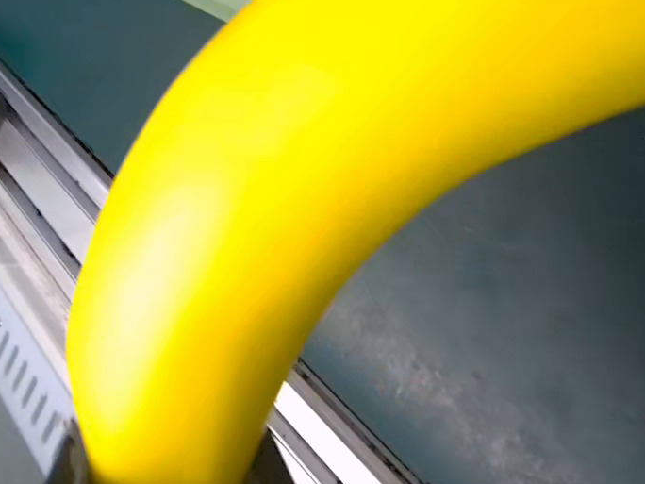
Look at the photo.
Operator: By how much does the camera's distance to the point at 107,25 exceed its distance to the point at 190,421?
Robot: ~0.24 m
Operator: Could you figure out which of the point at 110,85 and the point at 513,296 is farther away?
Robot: the point at 110,85
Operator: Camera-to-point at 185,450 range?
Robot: ~0.08 m
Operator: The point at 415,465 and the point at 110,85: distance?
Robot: ~0.21 m
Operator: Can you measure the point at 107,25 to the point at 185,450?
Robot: ~0.29 m
